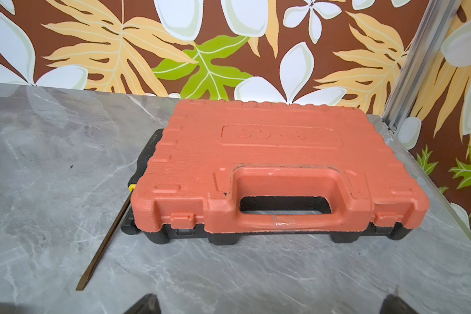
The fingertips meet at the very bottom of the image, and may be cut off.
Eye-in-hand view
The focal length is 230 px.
**Question:** you're the gripper. is the orange tool case seen at 242,157 less than 11 cm from your fingertips?
**Answer:** no

